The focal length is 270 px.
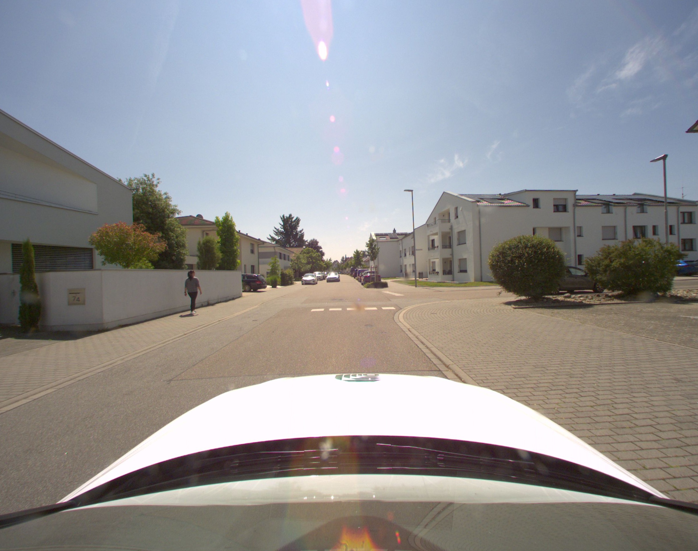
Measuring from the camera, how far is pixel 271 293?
2098cm

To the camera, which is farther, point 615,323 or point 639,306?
point 639,306

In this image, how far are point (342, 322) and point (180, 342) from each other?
409 centimetres

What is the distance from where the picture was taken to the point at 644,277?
9.95 meters

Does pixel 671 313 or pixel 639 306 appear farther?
pixel 639 306

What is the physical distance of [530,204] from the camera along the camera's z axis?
26.1 meters

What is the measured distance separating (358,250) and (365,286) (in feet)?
81.5

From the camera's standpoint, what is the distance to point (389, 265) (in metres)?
54.9

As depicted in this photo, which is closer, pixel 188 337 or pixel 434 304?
pixel 188 337

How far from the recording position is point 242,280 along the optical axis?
1864cm

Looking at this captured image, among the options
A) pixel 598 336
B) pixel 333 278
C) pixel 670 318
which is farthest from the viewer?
pixel 333 278

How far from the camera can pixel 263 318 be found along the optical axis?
9431 millimetres

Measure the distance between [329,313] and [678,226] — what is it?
40779 millimetres

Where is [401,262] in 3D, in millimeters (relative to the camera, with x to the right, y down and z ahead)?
(10257, -2555, 52725)

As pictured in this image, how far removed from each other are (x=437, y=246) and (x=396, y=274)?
79.5 ft

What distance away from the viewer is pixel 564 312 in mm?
7969

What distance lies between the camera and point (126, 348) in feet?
19.9

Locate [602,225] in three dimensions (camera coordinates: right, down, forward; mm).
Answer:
(25896, -5062, 27178)

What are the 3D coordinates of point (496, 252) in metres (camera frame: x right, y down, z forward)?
(5.86, -0.90, 10.65)

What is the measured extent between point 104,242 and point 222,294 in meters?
6.11

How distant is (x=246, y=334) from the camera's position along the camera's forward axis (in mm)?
6891

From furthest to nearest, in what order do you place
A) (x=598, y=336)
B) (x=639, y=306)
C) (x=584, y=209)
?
(x=584, y=209) > (x=639, y=306) > (x=598, y=336)

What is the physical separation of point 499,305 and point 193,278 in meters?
11.9
